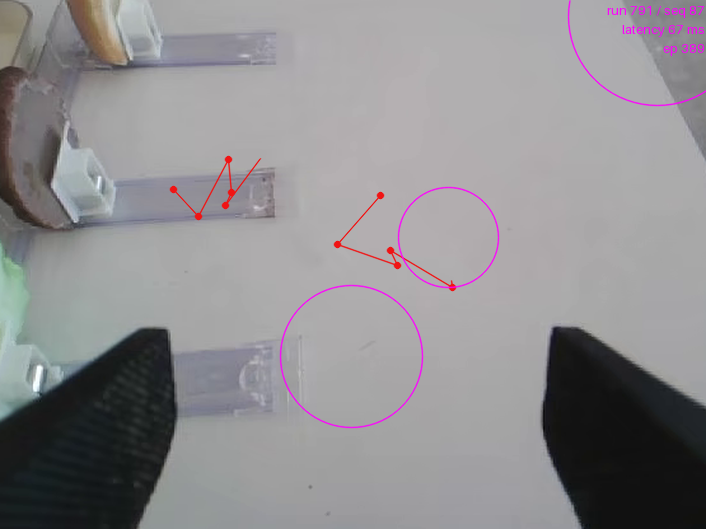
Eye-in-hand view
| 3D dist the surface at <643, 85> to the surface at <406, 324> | 0.272 m |
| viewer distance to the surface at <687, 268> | 0.369 m |
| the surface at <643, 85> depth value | 0.457 m |
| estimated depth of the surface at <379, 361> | 0.335 m |
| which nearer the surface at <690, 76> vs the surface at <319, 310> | The surface at <319, 310> |
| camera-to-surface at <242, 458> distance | 0.307 m |
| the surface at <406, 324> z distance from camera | 0.348 m |
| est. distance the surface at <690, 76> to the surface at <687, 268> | 1.563 m |
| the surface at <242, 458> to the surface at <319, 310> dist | 0.089 m |
